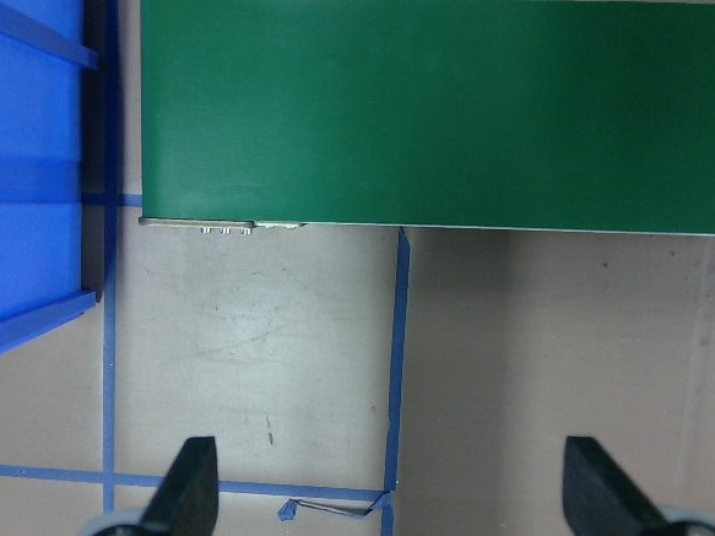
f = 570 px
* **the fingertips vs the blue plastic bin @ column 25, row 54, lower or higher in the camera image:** lower
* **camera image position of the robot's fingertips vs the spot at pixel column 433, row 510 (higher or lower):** higher
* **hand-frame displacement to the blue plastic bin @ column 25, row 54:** left: 22.4 cm / up: 15.5 cm / forward: 22.1 cm
